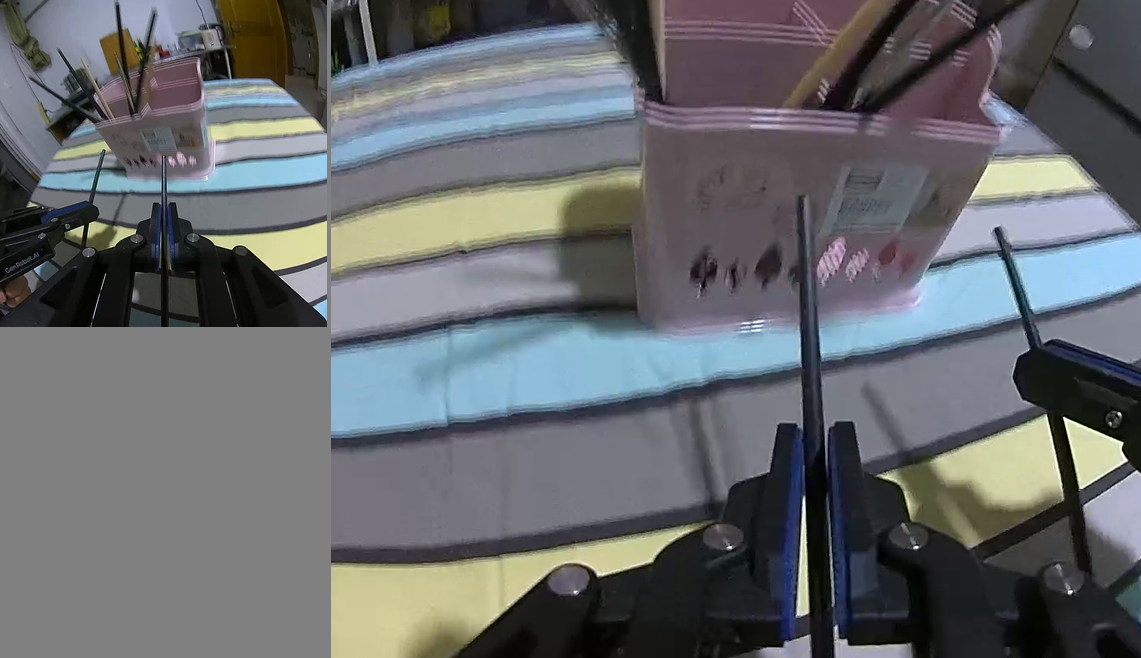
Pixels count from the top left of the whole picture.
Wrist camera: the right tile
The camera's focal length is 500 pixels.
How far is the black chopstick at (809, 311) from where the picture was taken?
Its depth is about 14.1 centimetres.
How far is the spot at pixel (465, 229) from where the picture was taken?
Its depth is about 25.1 centimetres.
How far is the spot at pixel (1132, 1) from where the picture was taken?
Its depth is about 64.6 centimetres.
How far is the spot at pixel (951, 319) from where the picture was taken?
Its depth is about 25.0 centimetres.
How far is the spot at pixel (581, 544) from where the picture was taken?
Its depth is about 17.0 centimetres.
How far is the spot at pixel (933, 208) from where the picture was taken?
Its depth is about 19.9 centimetres.
